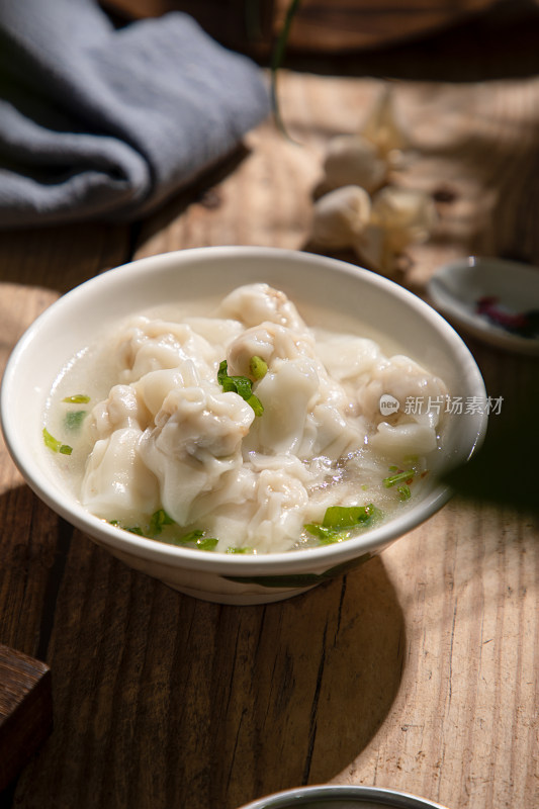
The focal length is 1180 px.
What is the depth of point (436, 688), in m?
0.40
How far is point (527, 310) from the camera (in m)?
0.55
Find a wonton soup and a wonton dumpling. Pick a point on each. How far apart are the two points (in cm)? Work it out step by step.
Wonton soup: at (244, 426), depth ≈ 37.7 cm
Wonton dumpling: at (161, 348), depth ≈ 41.6 cm
Offset across the image ≈ 4.0 cm
Depth offset = 41.6 - 37.7 = 3.9 cm
Straight-line distance = sqrt(offset across the image^2 + depth offset^2) = sqrt(4.0^2 + 3.9^2) = 5.6 cm
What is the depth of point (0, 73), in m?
0.59
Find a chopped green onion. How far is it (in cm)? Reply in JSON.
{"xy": [343, 522], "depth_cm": 38.9}
